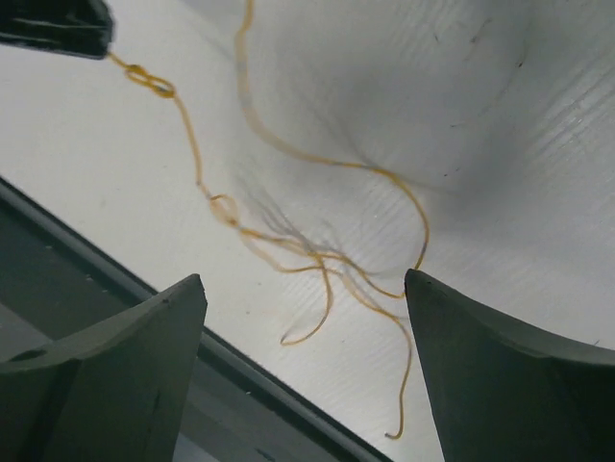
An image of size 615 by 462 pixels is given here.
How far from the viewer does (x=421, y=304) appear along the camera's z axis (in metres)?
0.13

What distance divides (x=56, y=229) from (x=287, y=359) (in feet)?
0.64

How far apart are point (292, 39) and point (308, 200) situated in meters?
0.07

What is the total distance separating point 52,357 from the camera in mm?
71

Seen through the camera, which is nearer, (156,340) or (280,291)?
(156,340)

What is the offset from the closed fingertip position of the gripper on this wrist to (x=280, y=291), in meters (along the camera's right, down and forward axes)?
(-0.015, 0.015, 0.071)

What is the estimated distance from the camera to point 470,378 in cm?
9.3

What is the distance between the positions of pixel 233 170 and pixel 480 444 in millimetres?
152

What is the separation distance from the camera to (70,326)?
33.2 centimetres

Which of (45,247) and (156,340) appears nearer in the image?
(156,340)

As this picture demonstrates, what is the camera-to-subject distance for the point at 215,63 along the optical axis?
0.16 m

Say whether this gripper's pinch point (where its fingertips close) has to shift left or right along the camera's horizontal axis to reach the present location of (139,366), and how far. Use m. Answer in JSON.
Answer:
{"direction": "left", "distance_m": 0.040}

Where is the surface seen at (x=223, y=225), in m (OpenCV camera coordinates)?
(-0.048, -0.006, 0.210)

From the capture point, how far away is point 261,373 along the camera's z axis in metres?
0.27

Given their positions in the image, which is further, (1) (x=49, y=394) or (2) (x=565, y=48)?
(2) (x=565, y=48)

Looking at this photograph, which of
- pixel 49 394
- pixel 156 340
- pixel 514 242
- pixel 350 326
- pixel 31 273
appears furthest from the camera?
pixel 31 273

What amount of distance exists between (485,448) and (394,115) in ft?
0.38

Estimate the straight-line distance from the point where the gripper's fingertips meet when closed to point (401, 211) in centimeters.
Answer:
5.4

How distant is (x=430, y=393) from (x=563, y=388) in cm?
7.0

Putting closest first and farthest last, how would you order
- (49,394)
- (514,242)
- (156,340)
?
(49,394)
(156,340)
(514,242)

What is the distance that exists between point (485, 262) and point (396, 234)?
0.133 feet

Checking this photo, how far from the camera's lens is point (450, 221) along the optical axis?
0.16 metres

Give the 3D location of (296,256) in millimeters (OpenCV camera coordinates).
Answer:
(-7, 11, 203)

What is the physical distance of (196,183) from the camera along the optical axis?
0.20 m

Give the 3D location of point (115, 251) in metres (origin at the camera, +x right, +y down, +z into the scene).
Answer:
(-0.134, 0.011, 0.259)

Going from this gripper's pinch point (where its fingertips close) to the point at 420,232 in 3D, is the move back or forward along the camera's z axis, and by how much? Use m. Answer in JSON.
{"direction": "forward", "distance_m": 0.019}

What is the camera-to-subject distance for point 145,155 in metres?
0.20
